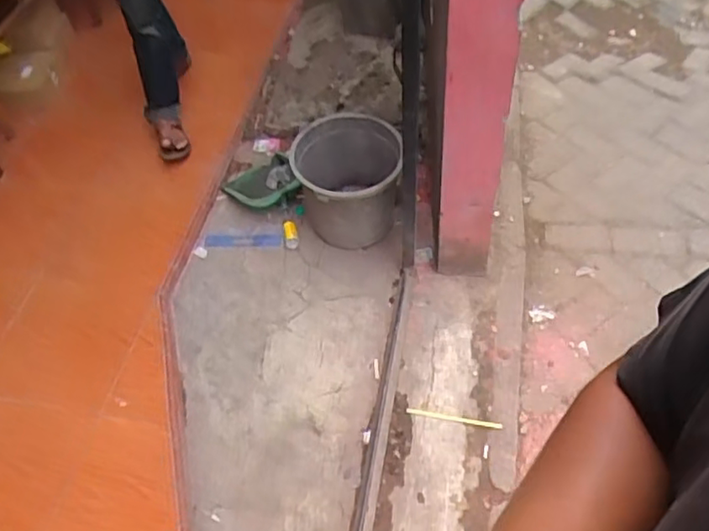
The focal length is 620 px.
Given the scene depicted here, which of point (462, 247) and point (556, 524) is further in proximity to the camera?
point (462, 247)

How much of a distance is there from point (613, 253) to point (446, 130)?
33.06 inches

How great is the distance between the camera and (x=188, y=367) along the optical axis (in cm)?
170.8

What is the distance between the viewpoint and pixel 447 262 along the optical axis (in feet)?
6.047

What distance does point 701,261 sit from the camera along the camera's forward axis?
6.150 ft

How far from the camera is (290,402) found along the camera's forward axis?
166.3 cm

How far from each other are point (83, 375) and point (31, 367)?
0.134 m

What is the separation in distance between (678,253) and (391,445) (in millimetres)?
1074

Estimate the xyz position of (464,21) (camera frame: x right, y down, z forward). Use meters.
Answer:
(0.180, -0.402, 1.016)

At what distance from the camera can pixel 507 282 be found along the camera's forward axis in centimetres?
185.4

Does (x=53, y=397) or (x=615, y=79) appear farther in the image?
(x=615, y=79)

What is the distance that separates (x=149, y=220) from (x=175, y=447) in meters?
0.789

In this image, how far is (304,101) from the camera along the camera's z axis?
2.082 meters

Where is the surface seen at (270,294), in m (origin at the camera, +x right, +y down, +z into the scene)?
(-0.246, 0.083, 1.824)

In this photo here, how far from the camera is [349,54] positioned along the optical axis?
2035mm

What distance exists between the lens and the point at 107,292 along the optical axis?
187.6 cm

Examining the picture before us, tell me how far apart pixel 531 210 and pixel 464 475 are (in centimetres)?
90.6

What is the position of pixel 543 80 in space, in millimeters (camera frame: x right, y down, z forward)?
(730, -719, 2391)

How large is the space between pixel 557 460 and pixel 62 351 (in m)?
1.578

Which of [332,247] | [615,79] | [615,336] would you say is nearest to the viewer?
[615,336]

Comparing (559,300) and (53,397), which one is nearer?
(53,397)

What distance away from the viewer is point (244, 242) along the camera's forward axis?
75.73 inches

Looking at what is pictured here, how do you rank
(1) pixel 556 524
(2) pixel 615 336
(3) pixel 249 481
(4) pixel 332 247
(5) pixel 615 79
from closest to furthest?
(1) pixel 556 524 < (3) pixel 249 481 < (2) pixel 615 336 < (4) pixel 332 247 < (5) pixel 615 79
